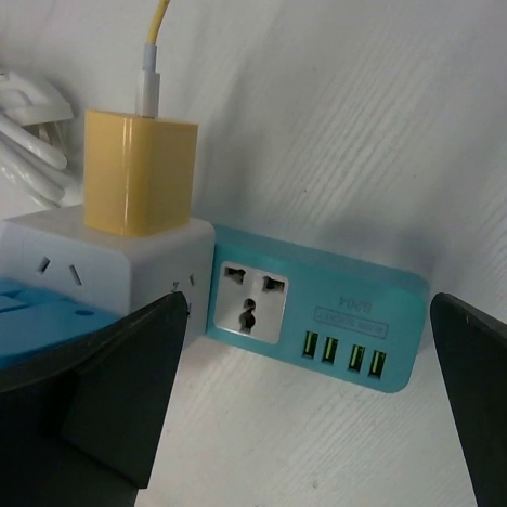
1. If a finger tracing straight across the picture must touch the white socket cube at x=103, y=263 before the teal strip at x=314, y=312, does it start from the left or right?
left
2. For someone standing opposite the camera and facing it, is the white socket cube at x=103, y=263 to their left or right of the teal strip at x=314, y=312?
right
